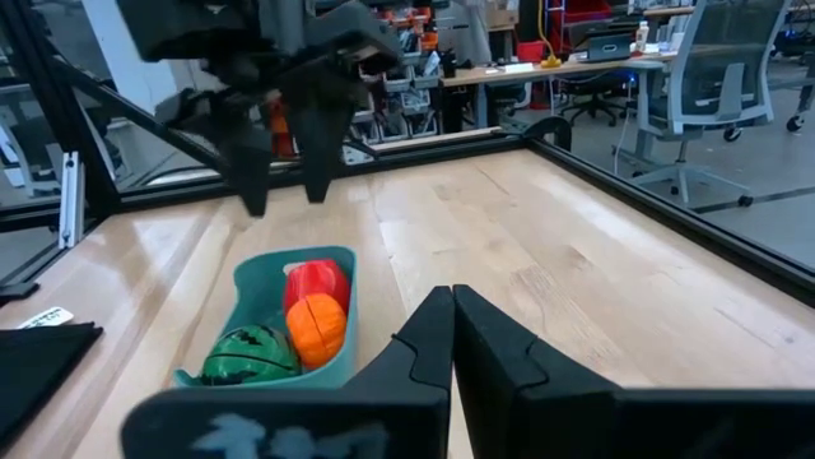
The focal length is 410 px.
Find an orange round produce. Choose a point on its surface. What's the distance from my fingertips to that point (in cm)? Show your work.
Where the fingertips would meet: at (449, 301), depth ≈ 10.9 cm
Orange round produce: at (315, 318), depth ≈ 27.6 cm
Forward = object depth - fingertip depth = 27.6 - 10.9 = 16.7 cm
Right of the fingertips ≈ -7.4 cm
Down from the fingertips ≈ 4.0 cm
Distance = √(forward² + right² + down²) = √(16.7² + (-7.4)² + 4.0²) = 18.7 cm
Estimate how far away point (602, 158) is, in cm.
284.5
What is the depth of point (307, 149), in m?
0.246
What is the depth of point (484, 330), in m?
0.076
